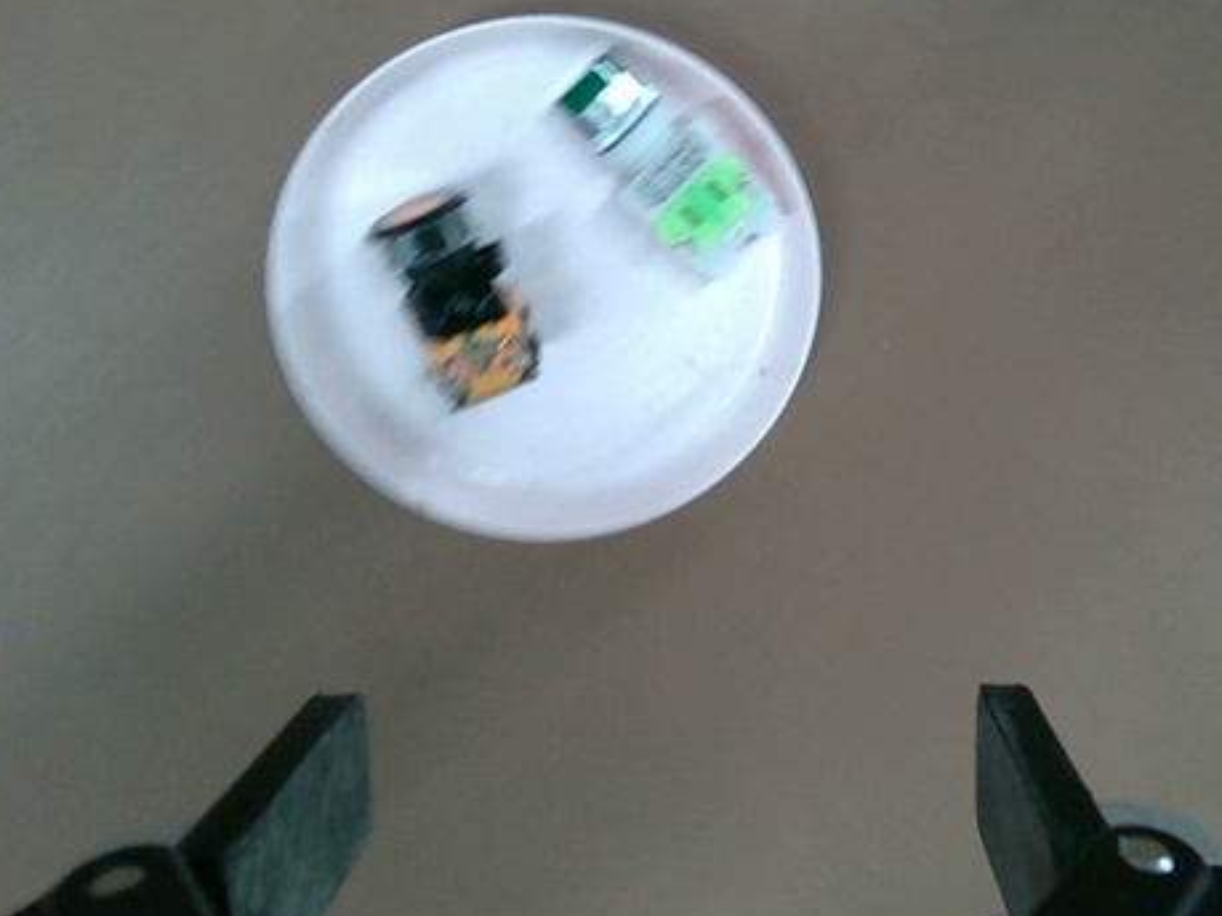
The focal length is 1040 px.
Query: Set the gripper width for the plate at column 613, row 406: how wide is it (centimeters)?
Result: 18.8 cm
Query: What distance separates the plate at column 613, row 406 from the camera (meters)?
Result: 0.386 m
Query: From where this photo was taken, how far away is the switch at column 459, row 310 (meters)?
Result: 0.337 m
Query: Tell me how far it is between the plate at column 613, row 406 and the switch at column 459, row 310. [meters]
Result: 0.075 m
